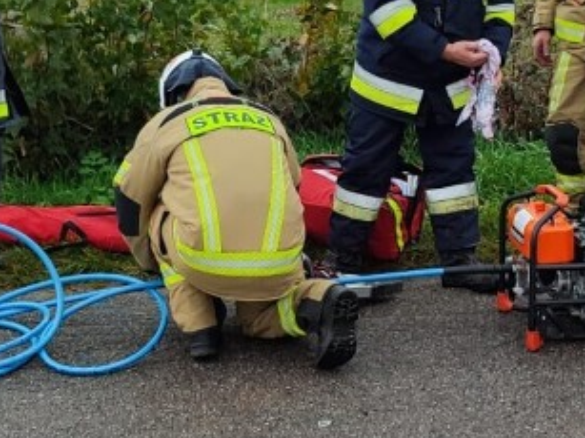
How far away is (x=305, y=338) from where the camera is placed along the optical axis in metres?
4.24

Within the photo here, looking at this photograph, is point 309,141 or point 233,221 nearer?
point 233,221

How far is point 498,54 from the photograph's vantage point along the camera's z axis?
4836 mm

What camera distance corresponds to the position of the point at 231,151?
3.97 m

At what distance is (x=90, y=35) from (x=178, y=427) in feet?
11.3

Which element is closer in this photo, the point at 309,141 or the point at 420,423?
the point at 420,423

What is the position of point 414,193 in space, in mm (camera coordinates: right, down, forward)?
(672, -143, 5401)

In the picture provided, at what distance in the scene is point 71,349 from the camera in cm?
432

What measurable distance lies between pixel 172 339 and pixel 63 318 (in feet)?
1.79

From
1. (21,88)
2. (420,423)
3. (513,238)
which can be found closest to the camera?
(420,423)

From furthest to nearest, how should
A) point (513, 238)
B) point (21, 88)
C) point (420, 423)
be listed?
point (21, 88) → point (513, 238) → point (420, 423)

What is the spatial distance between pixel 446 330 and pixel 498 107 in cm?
307

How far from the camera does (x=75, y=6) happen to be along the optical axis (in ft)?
20.7

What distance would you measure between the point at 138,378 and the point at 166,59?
2.99 m

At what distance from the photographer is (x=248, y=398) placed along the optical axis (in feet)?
12.6

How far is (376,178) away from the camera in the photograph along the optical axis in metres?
5.00

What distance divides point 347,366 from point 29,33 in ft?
10.9

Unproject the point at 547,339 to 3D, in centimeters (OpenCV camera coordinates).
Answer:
(112, 53, 431)

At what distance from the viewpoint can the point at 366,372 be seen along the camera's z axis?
13.3 feet

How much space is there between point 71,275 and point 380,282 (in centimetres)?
162

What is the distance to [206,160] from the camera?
3955 millimetres

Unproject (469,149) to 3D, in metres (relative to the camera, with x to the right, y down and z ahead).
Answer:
(0.92, -0.36, 5.09)
